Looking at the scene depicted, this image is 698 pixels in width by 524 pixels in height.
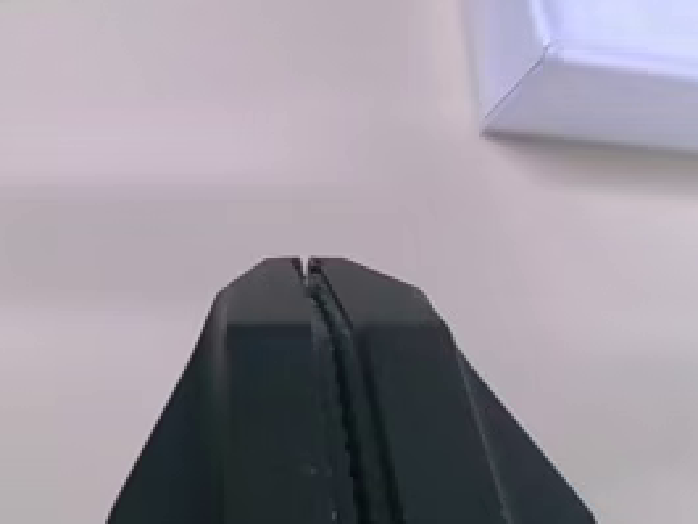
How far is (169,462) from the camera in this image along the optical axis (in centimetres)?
6.8

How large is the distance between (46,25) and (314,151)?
40 millimetres

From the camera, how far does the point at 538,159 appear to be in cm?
15.0

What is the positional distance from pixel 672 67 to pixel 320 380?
9.1 cm

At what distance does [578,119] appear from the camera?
0.489ft

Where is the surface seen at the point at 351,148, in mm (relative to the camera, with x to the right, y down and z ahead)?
(0, -15, 141)

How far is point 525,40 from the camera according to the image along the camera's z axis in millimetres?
141

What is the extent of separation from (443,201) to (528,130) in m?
0.018

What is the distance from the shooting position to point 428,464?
0.219ft

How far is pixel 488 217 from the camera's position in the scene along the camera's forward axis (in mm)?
143

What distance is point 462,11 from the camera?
15.6 centimetres

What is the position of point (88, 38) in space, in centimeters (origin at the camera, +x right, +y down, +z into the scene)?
(-3.5, -3.0, 13.5)

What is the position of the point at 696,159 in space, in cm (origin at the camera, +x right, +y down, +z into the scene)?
(5.0, -1.5, 15.8)

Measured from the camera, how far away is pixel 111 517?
0.215 ft

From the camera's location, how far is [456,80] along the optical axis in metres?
0.151

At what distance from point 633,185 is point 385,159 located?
0.037 meters
